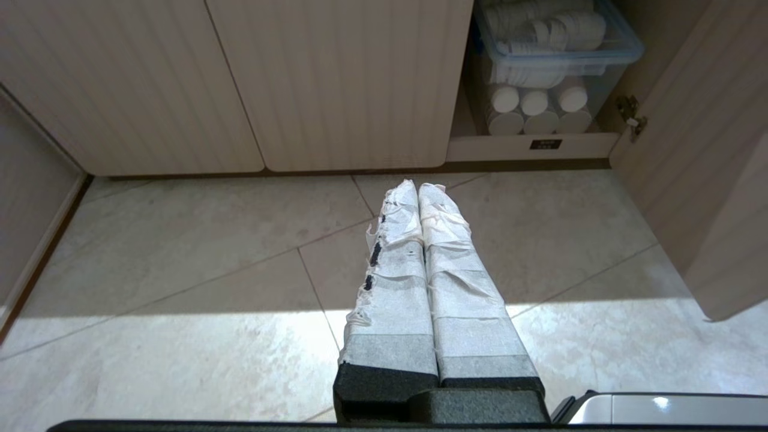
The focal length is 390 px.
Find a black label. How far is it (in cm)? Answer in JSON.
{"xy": [542, 144], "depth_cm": 89.7}
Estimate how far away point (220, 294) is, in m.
0.787
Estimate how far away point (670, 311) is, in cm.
76.1
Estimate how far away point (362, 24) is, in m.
0.626
